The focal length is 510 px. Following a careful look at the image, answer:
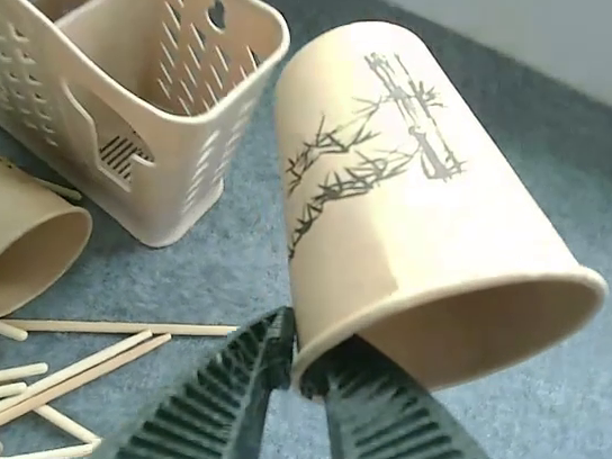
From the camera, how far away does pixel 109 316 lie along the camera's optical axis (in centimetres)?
30.9

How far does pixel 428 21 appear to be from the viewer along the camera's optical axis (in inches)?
19.07

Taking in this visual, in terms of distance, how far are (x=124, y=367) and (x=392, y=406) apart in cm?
24.8

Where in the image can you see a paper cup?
(407, 210)

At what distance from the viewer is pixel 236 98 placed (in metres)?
0.20

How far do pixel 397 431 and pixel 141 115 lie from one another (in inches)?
6.15

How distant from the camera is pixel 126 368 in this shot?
304 millimetres

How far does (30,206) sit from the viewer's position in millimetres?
251

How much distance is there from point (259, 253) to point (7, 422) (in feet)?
0.56

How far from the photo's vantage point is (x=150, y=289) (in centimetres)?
32.2

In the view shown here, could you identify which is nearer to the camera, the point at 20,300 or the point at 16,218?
the point at 16,218

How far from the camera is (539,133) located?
49.0cm

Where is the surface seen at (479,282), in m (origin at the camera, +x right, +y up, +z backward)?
(0.031, -0.009, -0.088)

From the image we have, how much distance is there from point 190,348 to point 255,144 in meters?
0.15

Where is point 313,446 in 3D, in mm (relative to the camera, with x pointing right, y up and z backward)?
(5, -137, -324)

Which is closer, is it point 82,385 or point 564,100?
point 82,385

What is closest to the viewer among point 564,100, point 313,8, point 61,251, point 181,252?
point 61,251

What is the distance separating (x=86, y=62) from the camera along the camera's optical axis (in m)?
0.19
